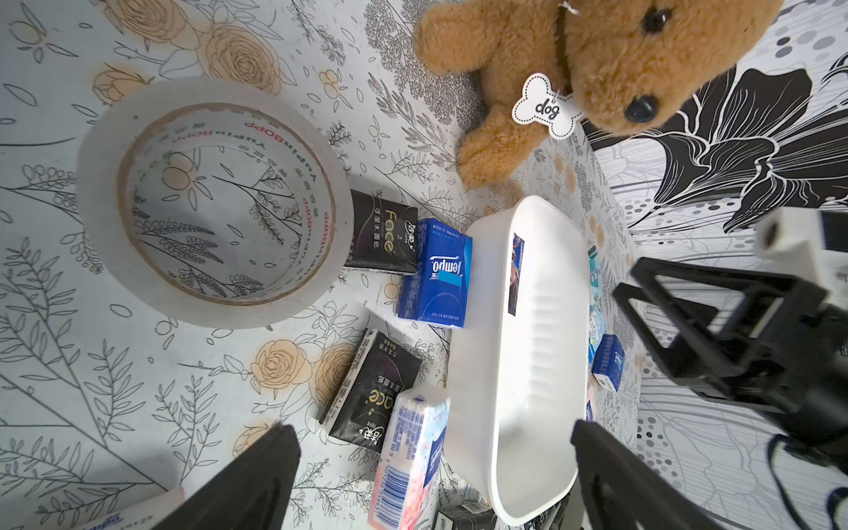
Would panning the wrist camera slightly left bring the tape roll nearer the image centre? Format: JSON
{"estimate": "yes"}
If a pointer landed on the black Face packet at pixel (384, 219) when it was meant for the tape roll, which direction would correct it, left or right? Format: JSON
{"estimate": "left"}
